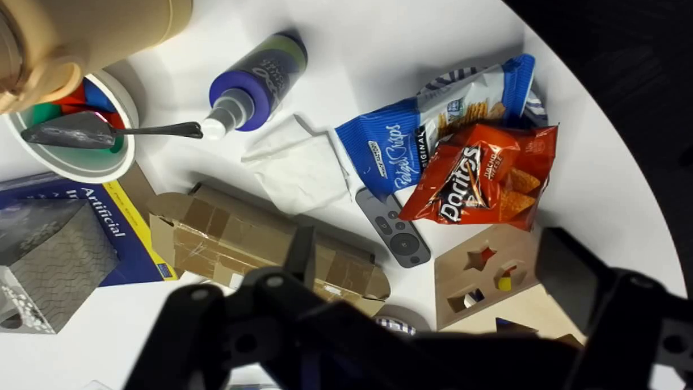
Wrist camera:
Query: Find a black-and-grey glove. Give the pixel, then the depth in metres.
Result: Can't see any black-and-grey glove.
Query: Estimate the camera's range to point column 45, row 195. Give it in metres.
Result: 0.549 m.
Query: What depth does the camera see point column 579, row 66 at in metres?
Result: 1.121 m.
